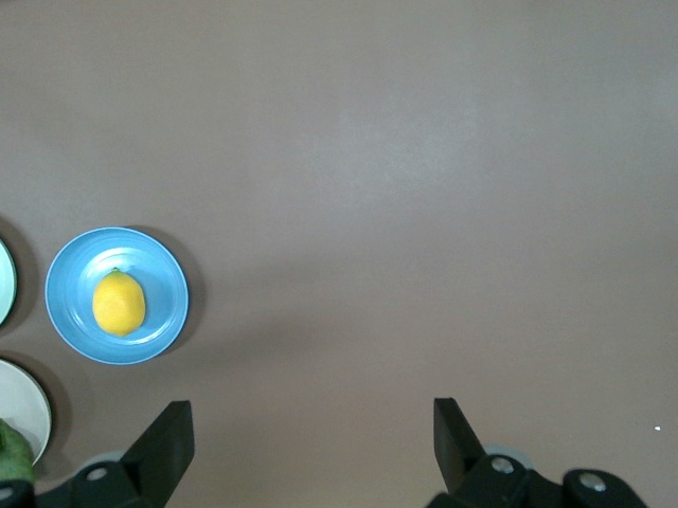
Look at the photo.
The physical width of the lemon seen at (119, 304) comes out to 7 centimetres.
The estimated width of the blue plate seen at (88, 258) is 19 centimetres.
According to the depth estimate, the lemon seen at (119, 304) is 53 centimetres from the camera.
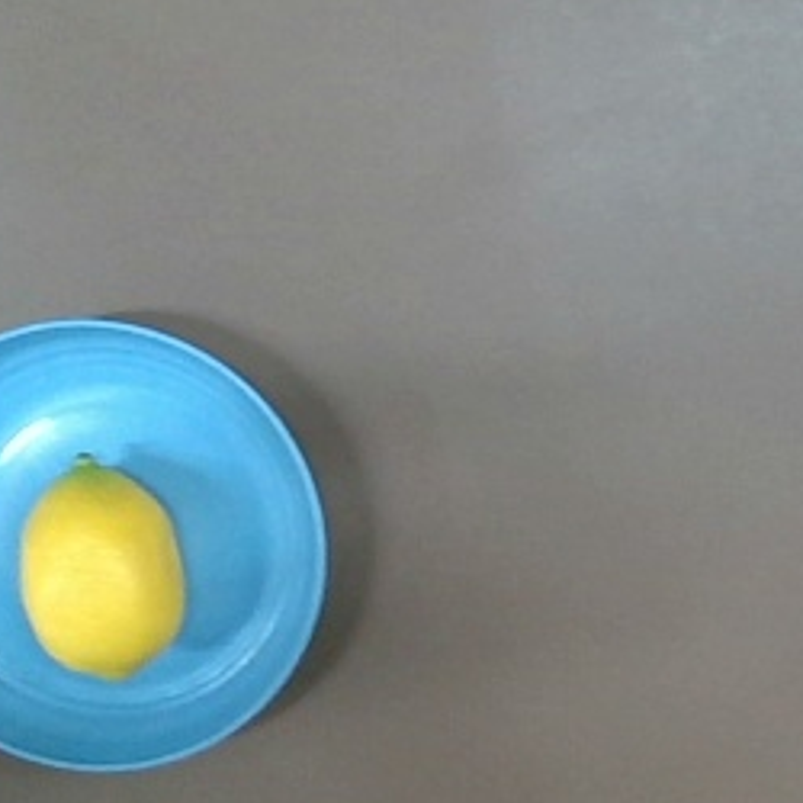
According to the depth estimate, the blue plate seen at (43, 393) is 53 centimetres from the camera.
